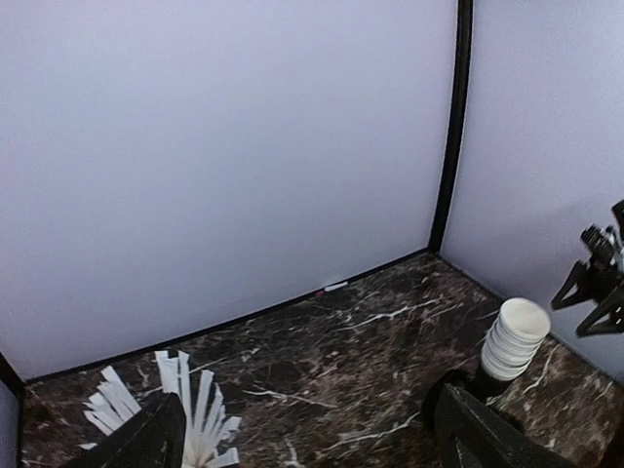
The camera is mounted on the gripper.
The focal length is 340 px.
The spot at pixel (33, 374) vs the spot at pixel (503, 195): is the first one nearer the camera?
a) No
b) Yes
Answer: b
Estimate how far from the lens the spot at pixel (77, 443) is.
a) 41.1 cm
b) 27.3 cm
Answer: a
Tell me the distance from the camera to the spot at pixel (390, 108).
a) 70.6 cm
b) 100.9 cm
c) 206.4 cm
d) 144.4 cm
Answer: a
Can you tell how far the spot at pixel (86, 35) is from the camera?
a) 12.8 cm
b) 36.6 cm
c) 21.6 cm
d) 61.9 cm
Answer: b
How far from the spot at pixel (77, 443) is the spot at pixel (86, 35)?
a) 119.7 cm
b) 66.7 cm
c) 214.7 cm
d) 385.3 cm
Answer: b
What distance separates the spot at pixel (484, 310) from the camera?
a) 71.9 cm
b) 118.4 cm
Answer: a
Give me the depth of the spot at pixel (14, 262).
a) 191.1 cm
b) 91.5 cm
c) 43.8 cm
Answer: c
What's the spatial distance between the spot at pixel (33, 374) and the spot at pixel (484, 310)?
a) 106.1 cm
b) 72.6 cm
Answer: a
